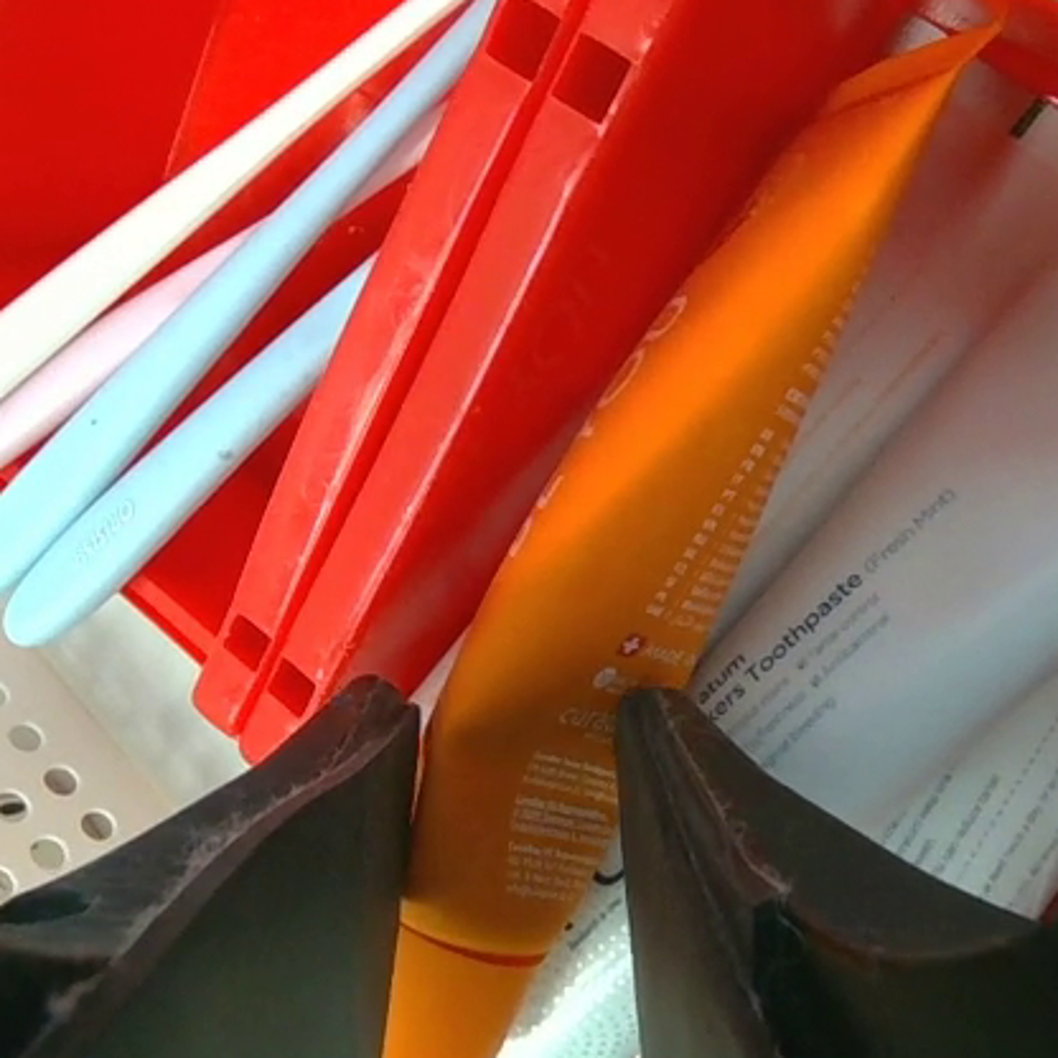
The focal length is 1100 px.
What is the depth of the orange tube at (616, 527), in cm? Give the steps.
Real size ≈ 2.4 cm
Opposite edges: (544, 494), (730, 581)
Size in the image = sqrt((730 - 544)^2 + (581 - 494)^2) = 205 px
Distance = focal length * real size / size in the image = 1100 * 2.4 / 205 = 12.9 cm
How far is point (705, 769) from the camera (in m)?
0.105
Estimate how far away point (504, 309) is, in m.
0.128
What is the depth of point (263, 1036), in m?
0.068
